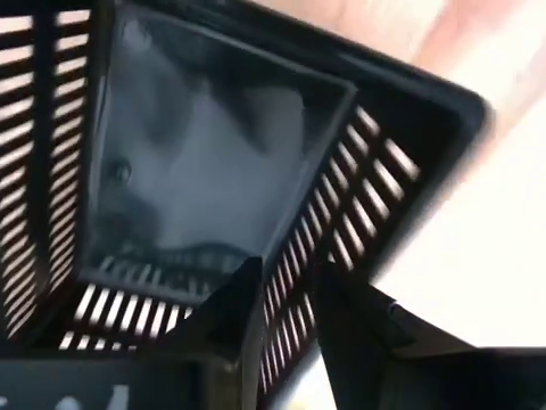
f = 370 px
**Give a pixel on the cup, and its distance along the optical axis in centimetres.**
not in view

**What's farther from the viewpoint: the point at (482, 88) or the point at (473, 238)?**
the point at (473, 238)

